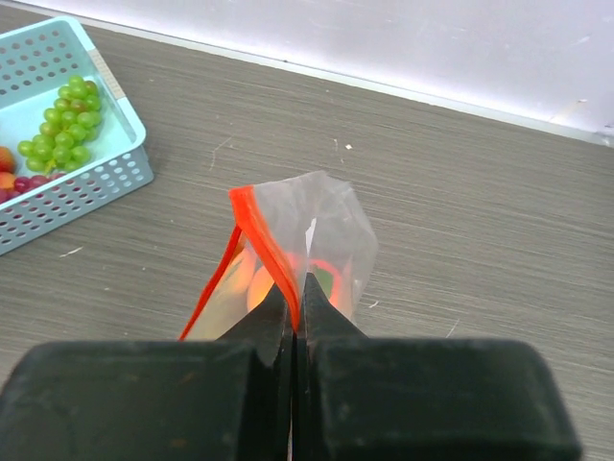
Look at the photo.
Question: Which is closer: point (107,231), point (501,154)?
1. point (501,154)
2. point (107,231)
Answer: 2

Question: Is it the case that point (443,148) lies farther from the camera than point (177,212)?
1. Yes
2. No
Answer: 1

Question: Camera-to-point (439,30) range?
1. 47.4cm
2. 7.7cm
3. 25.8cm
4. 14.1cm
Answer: 1

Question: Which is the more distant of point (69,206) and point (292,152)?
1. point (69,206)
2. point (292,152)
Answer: 2

